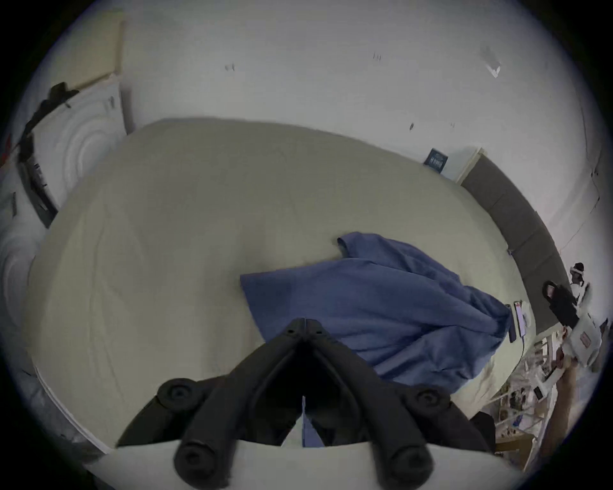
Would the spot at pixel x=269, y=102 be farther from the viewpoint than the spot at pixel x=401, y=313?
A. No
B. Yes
B

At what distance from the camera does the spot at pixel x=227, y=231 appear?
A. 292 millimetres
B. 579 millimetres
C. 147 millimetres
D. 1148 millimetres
A

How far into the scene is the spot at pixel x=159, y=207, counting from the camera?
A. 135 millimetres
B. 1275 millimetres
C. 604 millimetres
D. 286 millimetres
D

